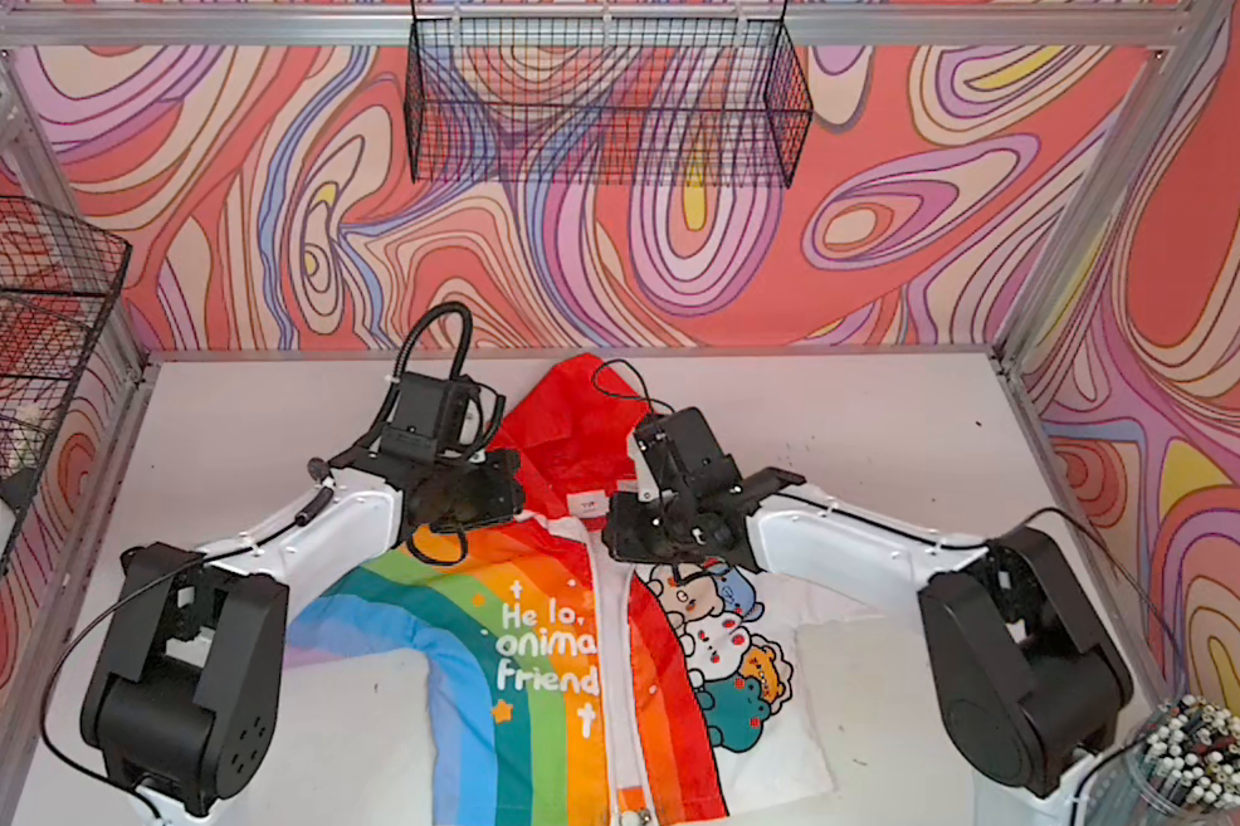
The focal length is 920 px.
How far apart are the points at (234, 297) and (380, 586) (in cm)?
45.8
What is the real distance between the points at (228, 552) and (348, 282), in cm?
68.5
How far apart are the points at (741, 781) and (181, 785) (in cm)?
54.4
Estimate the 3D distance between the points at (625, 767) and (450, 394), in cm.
39.9
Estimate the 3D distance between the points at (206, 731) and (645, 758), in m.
0.494
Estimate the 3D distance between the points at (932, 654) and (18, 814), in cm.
81.3
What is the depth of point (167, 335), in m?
1.235
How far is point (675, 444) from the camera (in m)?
0.773
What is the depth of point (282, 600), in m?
0.516
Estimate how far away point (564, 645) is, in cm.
95.4
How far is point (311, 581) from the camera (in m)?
0.592
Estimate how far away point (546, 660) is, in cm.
94.2
